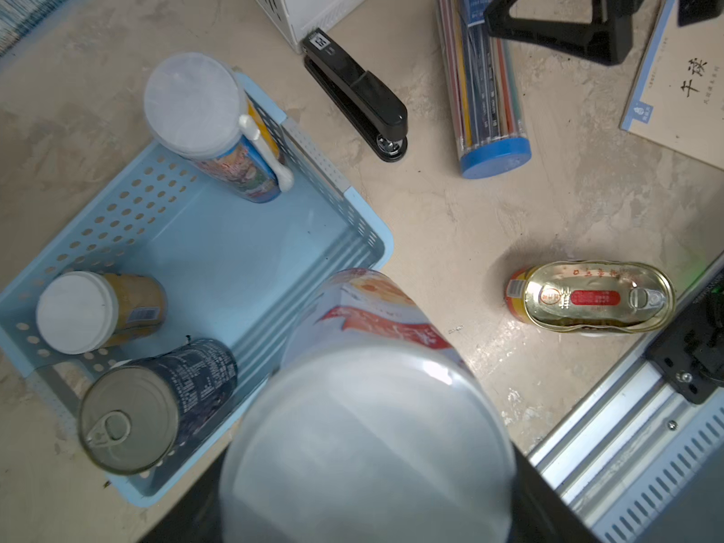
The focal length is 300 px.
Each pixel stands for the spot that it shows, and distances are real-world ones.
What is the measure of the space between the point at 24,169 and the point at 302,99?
0.315 metres

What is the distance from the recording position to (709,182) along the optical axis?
32.0cm

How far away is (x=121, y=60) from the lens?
0.348 metres

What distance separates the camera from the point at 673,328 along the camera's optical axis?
31.2 cm

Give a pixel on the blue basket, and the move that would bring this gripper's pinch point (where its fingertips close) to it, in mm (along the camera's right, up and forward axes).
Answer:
(358,202), offset (-7, 103, 157)

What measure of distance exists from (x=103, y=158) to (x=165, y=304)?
0.553ft

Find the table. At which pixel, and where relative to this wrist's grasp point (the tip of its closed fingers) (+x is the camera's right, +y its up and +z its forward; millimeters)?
[447,245], offset (90, 76, 234)

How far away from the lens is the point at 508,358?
1.068ft

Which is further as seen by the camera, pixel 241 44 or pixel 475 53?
pixel 241 44

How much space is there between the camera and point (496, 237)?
0.328 m

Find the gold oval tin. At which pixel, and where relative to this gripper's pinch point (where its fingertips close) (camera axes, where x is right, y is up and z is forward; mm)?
(597, 300), offset (227, 22, 191)

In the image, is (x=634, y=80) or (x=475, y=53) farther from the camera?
(x=634, y=80)

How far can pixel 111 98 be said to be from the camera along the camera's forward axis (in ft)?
1.141

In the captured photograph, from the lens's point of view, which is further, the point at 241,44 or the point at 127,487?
the point at 241,44

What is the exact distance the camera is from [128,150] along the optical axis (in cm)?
34.6

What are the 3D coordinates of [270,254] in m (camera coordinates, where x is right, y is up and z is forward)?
(-0.099, 0.018, 0.336)

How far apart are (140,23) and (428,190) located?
370 millimetres

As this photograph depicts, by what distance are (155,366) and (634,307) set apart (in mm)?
424

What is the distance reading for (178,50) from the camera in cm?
34.6

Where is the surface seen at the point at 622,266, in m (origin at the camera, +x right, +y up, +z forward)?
(0.258, 0.005, 0.287)
